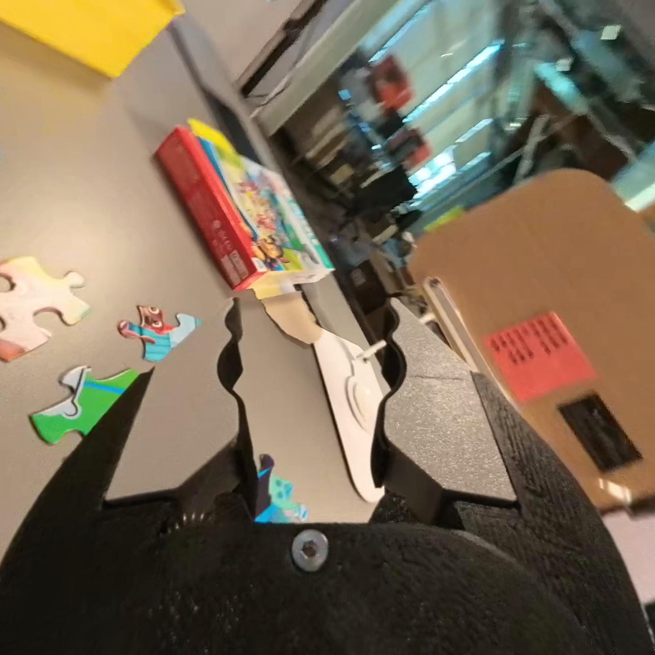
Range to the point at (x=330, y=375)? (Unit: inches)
around 16 inches
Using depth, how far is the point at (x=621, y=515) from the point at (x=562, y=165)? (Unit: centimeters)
around 440 centimeters
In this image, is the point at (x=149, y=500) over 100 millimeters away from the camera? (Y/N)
N
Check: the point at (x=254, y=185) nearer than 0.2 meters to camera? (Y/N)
N
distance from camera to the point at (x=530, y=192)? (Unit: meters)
around 0.40 meters
